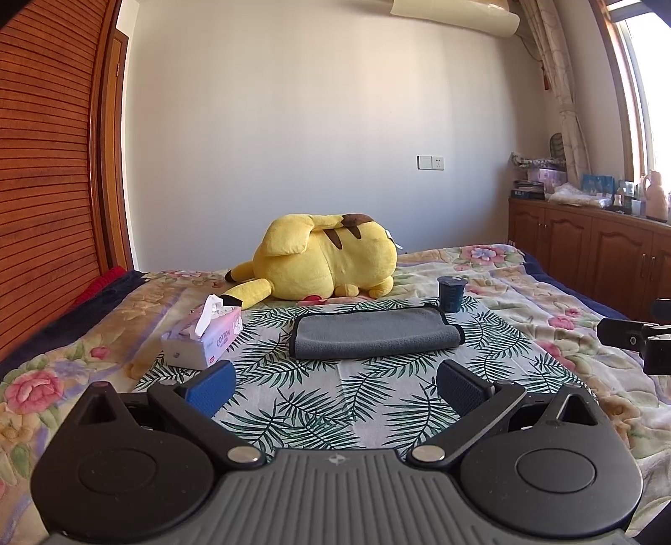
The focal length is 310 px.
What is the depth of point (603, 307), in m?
0.635
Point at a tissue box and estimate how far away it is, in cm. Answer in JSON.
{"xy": [183, 351], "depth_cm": 44.7}
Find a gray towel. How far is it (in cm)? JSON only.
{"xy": [352, 336], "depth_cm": 53.6}
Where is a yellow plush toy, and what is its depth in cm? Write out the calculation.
Pixel: (325, 256)
Edges: (306, 214), (313, 295)
Apparent span = sqrt((313 - 306)^2 + (295 - 214)^2) = 81 px
Actual span ≈ 21.3 cm
Depth = focal length * actual span / apparent span = 310 * 21.3 / 81 = 81.5 cm
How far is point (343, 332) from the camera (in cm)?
55.5
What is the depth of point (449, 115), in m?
1.630
